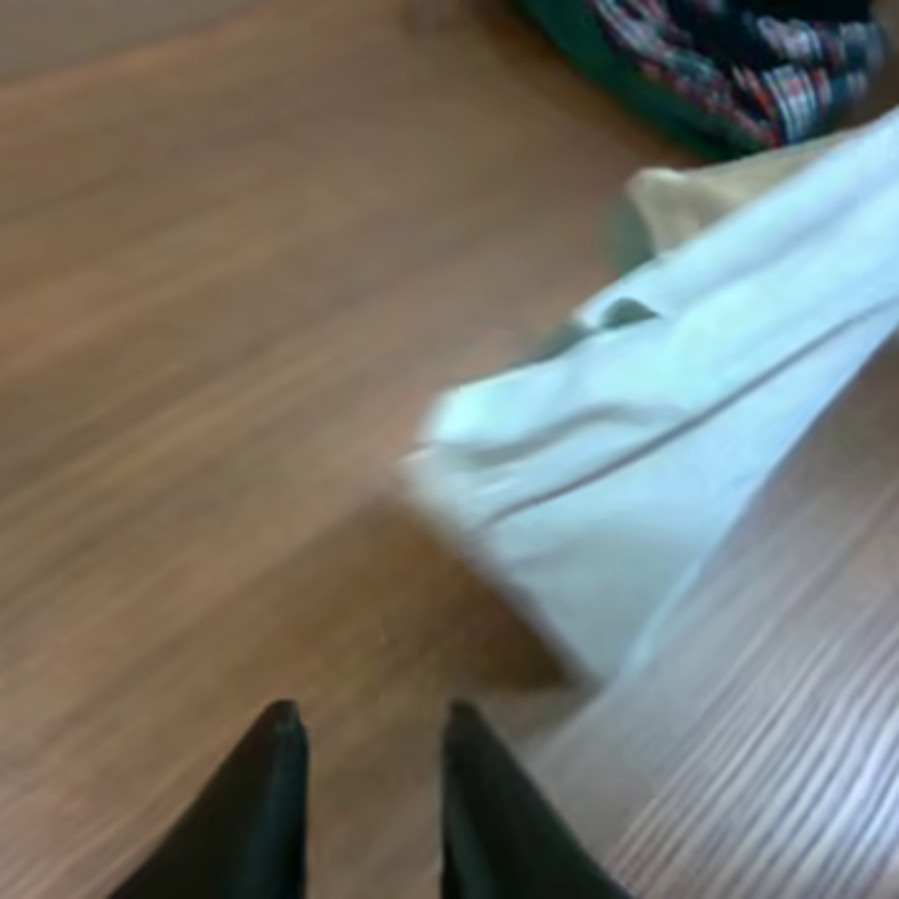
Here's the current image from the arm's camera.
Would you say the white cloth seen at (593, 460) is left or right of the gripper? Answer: I'd say right.
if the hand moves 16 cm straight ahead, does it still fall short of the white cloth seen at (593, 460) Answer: Nope.
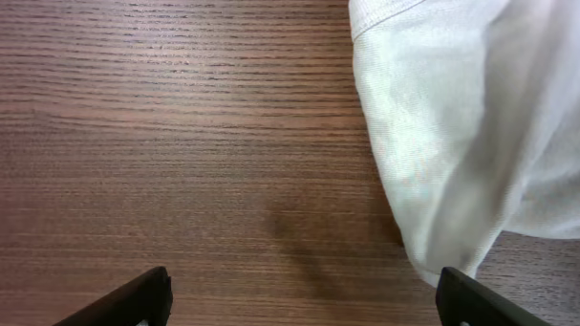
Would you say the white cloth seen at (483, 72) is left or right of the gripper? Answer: I'd say right.
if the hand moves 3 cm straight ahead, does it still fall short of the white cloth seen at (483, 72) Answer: Yep.
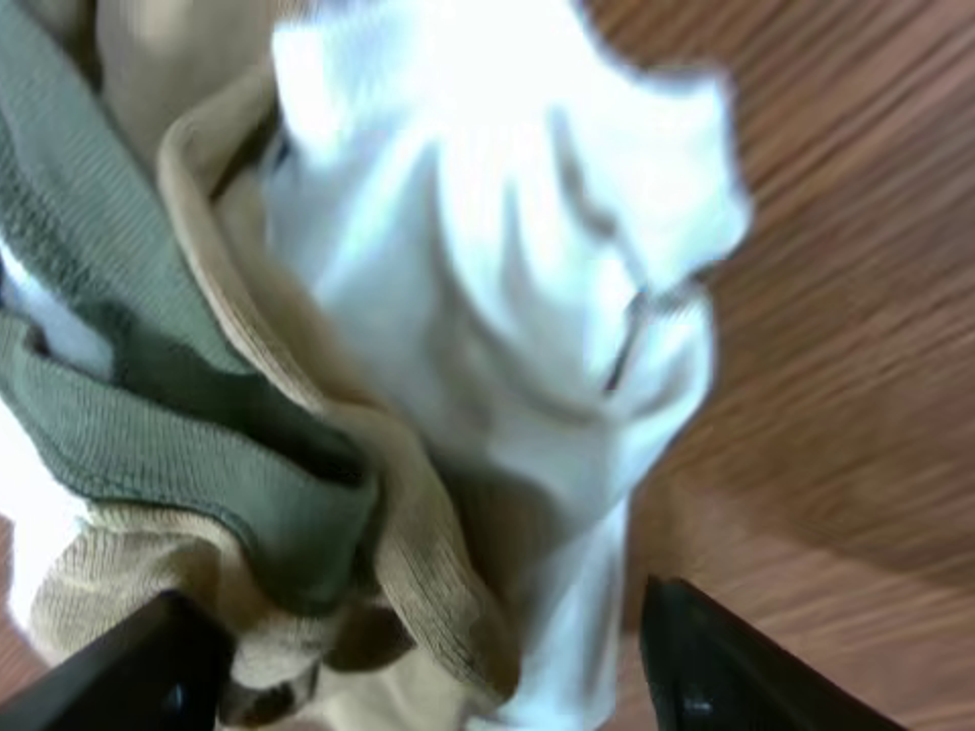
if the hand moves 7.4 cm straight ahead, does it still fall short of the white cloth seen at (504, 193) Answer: Nope.
